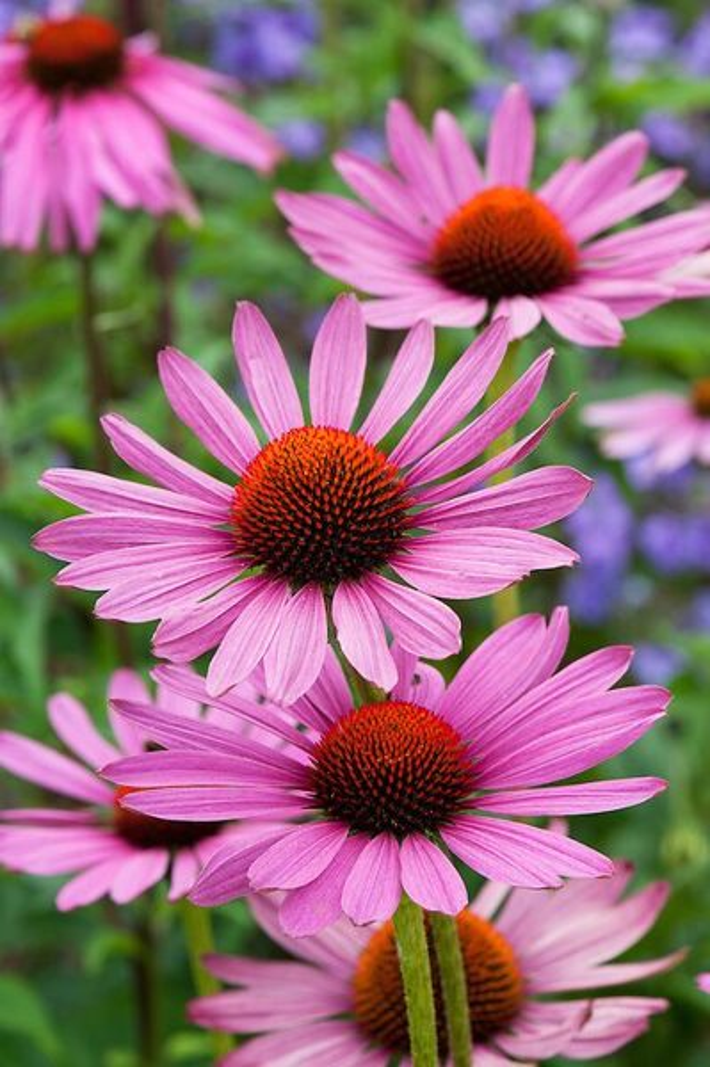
(1) What would you say the width of the drooping pink petal near x=522, y=852 is?
Solution: 1.1 cm
(2) Any idea how wide the red-brown flower disc near x=319, y=507 is?
a) 3.2 cm
b) 2.1 cm
Solution: a) 3.2 cm
(3) From the camera, how far is the echinacea flower head near x=410, y=781?
a) 28.1 cm
b) 51.2 cm
c) 93.3 cm
d) 169.9 cm
Solution: b) 51.2 cm
(4) What's the real length of the echinacea flower head near x=410, y=781, longest dimension?
a) 5.1 cm
b) 10.1 cm
Solution: b) 10.1 cm
(5) What depth would a depth sensor at the camera report for the pink petal near x=573, y=797?
a) 25.4 cm
b) 97.3 cm
c) 49.7 cm
Solution: c) 49.7 cm
